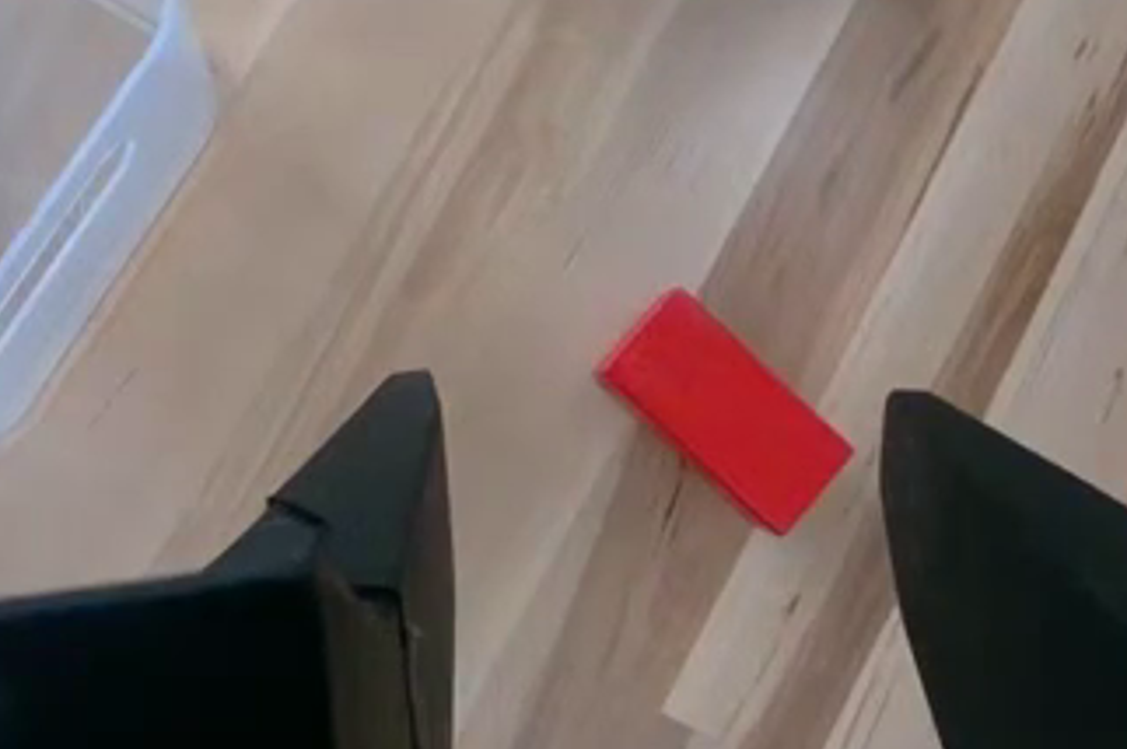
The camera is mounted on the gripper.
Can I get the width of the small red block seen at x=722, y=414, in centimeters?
The small red block seen at x=722, y=414: about 3.0 cm.
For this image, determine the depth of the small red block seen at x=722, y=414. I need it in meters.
About 0.283 m.
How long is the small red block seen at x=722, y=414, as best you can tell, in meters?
0.063 m end to end.
